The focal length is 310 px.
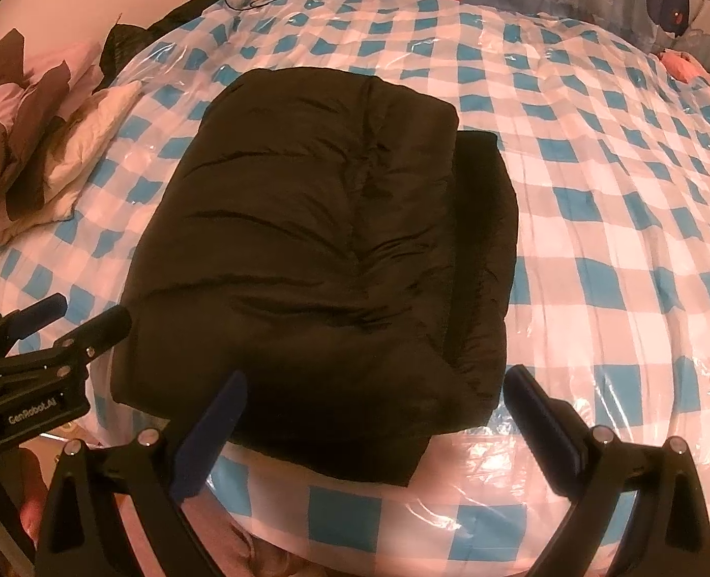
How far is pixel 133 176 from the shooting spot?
0.42m

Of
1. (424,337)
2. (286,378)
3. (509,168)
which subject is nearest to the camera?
(286,378)

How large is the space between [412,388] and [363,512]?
0.407ft

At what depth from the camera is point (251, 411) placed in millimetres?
148

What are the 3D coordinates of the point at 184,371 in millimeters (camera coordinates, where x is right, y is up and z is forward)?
(-90, -44, 144)

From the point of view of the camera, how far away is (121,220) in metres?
0.38

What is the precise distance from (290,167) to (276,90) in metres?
0.10

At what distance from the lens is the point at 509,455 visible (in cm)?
19.3

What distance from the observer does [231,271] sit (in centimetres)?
15.7

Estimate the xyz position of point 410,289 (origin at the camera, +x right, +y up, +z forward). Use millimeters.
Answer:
(33, 0, 184)

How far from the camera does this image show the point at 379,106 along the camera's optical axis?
0.21 metres

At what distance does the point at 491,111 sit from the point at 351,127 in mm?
342

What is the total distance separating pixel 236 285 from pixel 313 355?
53 millimetres

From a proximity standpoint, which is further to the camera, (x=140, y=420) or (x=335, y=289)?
(x=140, y=420)

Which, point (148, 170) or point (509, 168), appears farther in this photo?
point (148, 170)

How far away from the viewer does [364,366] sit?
6.13 inches

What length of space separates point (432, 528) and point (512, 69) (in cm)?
75.7

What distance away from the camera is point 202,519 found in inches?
8.16

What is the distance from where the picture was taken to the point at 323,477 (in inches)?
8.37

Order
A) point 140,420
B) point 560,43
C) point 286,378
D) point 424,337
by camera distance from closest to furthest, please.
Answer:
point 286,378
point 424,337
point 140,420
point 560,43

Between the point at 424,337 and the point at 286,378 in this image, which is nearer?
the point at 286,378

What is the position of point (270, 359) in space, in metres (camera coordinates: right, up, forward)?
(-0.040, -0.034, 0.142)

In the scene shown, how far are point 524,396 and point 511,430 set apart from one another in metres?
0.15
